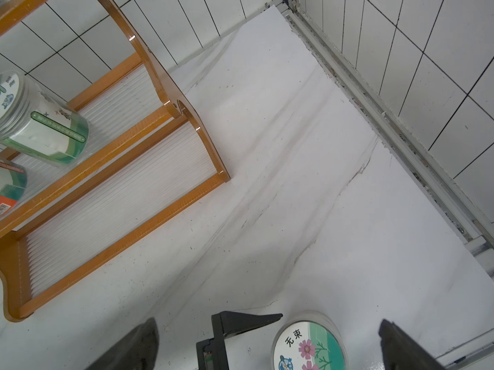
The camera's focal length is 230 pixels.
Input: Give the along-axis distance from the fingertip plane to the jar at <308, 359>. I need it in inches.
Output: 3.5
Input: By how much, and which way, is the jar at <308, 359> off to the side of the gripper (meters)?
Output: right: 0.044
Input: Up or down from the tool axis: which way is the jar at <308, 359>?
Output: down
